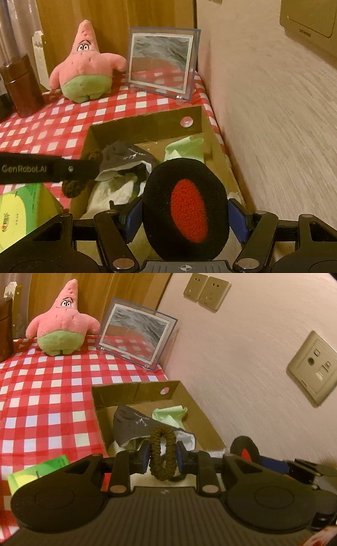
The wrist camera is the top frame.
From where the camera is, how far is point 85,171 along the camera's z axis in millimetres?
176

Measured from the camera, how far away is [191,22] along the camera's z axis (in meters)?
0.60

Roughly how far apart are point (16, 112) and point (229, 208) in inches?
31.37

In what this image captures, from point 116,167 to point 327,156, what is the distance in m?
0.25

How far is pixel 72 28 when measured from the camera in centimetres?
58.0

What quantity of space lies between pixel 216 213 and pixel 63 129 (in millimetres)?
483

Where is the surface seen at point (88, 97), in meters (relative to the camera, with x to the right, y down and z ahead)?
(-0.234, -0.116, 0.589)

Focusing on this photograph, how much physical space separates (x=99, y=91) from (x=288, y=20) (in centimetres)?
53.6

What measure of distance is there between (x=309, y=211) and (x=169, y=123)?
303 mm

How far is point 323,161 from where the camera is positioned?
0.11m

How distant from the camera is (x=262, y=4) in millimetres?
168

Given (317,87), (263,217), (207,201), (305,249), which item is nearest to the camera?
(305,249)

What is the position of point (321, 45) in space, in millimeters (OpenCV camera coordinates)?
(91, -59, 97)

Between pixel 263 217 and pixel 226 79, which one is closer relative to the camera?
pixel 263 217

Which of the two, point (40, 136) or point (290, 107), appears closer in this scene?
point (290, 107)

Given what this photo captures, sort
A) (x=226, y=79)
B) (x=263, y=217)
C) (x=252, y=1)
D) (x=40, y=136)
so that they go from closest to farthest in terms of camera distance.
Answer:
(x=263, y=217), (x=252, y=1), (x=226, y=79), (x=40, y=136)

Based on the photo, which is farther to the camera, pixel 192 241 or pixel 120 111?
pixel 120 111

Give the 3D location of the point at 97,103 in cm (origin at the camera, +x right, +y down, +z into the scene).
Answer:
(-19.9, -9.3, 57.0)

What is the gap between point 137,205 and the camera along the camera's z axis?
0.14 meters

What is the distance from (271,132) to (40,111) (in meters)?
0.67

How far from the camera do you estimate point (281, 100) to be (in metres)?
0.17

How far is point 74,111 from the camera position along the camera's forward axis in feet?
1.84

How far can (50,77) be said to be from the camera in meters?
0.56
